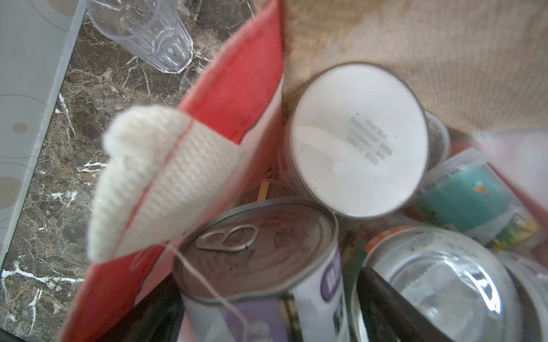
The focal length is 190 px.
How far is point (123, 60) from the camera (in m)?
0.295
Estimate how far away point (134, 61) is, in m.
0.294
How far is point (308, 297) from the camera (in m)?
0.061
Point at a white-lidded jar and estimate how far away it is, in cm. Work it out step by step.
Position in the image: (352, 158)
Opposite edges: (296, 106), (422, 175)
Apparent span = √((422 − 296)² + (175 − 106)²) = 144 px
Real span ≈ 8.2 cm
Depth = focal length × real span ÷ apparent span = 190 × 8.2 ÷ 144 = 10.8 cm
